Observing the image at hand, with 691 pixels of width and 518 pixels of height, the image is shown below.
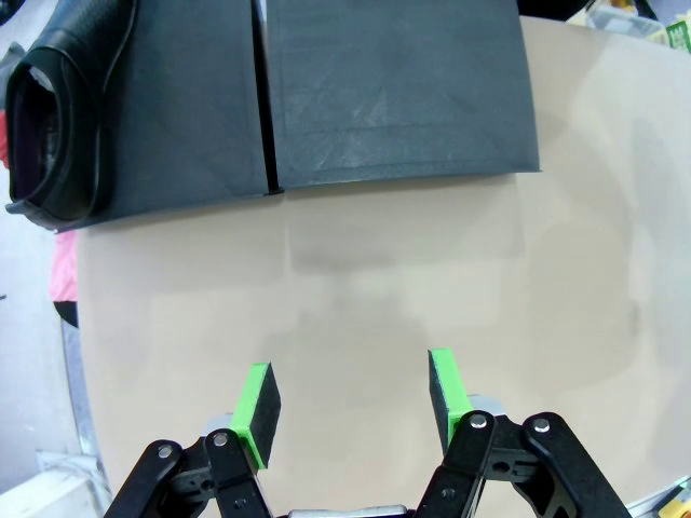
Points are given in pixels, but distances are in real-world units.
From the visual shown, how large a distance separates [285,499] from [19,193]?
35.6cm

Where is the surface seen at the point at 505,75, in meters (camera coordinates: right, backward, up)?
(0.129, -0.277, 0.155)

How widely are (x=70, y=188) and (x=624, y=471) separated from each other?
602mm

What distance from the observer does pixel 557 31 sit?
0.36m

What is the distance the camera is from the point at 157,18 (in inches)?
10.36

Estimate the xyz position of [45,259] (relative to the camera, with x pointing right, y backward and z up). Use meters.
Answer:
(-1.236, -1.269, 0.022)

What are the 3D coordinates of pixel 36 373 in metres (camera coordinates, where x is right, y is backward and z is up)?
(-1.321, -1.239, -0.463)

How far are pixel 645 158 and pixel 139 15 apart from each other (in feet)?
1.79

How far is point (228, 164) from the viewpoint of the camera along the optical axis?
0.29 meters

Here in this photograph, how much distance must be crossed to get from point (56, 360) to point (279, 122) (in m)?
1.55

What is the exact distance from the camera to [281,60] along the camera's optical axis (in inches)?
10.82

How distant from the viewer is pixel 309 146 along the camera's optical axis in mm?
289

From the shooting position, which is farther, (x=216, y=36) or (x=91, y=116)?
(x=216, y=36)

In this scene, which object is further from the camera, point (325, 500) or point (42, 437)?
point (42, 437)

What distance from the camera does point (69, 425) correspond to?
1.22 m

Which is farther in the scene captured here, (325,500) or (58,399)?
(58,399)

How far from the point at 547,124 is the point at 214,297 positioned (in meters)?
0.38

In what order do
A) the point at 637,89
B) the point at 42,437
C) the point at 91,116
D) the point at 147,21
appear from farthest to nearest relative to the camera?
1. the point at 42,437
2. the point at 637,89
3. the point at 147,21
4. the point at 91,116

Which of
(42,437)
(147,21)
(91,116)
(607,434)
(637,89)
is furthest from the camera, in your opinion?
(42,437)

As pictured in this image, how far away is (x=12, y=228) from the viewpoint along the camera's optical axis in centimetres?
128.9

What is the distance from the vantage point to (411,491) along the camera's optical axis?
333mm

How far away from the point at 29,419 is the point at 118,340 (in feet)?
5.21

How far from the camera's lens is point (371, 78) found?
0.916 feet
